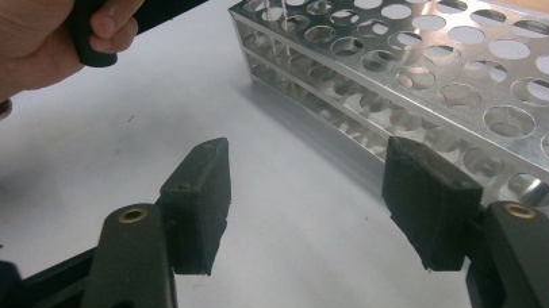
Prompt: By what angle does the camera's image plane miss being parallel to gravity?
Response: 50 deg

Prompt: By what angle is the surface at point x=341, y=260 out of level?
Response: 0 deg

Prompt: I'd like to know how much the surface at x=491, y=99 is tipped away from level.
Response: 3 deg

